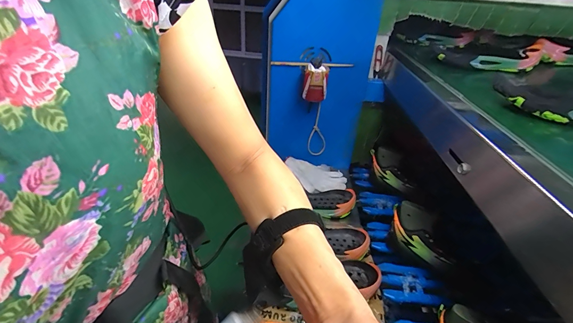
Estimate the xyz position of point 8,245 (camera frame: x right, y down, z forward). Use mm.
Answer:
(-130, 39, 138)

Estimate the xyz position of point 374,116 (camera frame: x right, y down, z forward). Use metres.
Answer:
(0.278, -0.141, 0.941)

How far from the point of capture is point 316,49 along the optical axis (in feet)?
2.729

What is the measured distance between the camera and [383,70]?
85.9 centimetres

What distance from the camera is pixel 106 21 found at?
0.548 ft

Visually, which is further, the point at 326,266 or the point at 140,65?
the point at 326,266

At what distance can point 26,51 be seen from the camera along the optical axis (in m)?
0.131

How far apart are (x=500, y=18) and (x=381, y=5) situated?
0.321 m

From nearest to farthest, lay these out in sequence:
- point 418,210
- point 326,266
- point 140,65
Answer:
point 140,65, point 326,266, point 418,210

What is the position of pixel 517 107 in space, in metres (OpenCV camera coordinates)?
(0.373, -0.087, 0.477)

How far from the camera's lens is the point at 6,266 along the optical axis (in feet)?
0.455

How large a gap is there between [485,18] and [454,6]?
0.098 meters

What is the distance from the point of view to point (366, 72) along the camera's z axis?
86.3 cm

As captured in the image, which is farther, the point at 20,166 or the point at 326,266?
the point at 326,266

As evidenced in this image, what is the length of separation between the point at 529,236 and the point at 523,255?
2.1 cm

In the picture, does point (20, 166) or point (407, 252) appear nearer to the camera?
point (20, 166)

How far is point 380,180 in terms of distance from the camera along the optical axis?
0.956 m

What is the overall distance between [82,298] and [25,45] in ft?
0.520

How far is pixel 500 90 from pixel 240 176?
0.451m

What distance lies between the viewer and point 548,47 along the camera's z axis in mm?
815

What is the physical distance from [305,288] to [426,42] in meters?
0.954

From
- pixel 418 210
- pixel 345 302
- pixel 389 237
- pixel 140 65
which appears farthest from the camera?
pixel 389 237

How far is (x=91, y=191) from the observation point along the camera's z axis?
0.164 m
